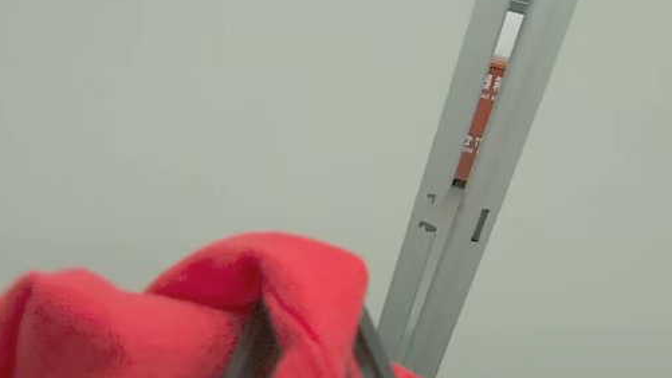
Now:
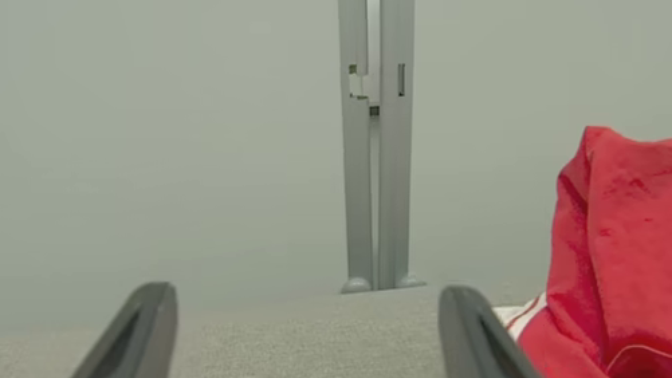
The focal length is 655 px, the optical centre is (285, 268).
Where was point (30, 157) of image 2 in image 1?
[38, 205]
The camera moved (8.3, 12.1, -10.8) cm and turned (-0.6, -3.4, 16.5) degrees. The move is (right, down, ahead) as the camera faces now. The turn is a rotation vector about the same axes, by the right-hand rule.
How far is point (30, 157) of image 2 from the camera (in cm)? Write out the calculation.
Match in image 1: (38, 205)
Lens distortion: small
Corrected for the turn = (38, 205) rotated by (0.6, 3.4, -16.5) degrees = (72, 265)
Disparity in y = 265 - 157 = 108 px
Pixels from centre = 265 - 268 = -3 px
Depth = (focal length * move down - pixels from centre * move ahead) / disparity = (655 * 12.1 - (-3) * (-10.8)) / 108 = (7925.5 - 32.4) / 108 = 7893.1 / 108 = 73.1 cm
